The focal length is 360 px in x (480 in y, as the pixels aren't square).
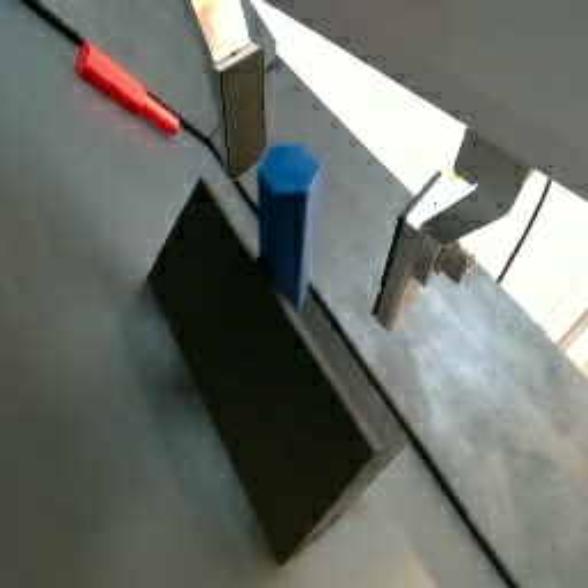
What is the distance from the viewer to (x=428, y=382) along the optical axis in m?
0.352

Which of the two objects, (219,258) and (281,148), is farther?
(219,258)

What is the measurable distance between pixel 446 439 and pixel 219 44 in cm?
30.7

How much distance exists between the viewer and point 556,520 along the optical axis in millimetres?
301

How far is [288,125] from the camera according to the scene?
533mm

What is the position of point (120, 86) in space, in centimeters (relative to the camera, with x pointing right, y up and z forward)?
(-14.8, 14.1, 31.8)

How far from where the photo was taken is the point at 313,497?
123 mm

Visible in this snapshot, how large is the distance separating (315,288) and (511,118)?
0.336m

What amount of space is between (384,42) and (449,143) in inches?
20.70

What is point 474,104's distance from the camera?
6.4cm

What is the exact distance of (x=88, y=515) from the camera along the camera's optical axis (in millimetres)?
91

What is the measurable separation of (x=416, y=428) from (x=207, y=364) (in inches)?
9.56

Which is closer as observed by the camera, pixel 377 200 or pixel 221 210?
pixel 221 210

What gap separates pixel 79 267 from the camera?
5.85 inches

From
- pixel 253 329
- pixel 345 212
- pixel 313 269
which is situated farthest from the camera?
pixel 345 212

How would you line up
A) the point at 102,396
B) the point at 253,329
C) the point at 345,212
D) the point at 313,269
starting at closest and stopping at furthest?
the point at 102,396 < the point at 253,329 < the point at 313,269 < the point at 345,212

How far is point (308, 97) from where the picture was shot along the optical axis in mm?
573

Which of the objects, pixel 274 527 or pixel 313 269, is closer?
pixel 274 527

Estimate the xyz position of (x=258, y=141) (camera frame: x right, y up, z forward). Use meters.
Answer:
(-0.013, 0.052, 0.160)

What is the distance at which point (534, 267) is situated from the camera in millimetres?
472

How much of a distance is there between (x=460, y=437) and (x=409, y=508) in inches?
4.71

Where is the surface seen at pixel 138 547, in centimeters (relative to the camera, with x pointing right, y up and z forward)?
(-3.9, -5.0, 9.5)

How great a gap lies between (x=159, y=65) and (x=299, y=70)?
295mm
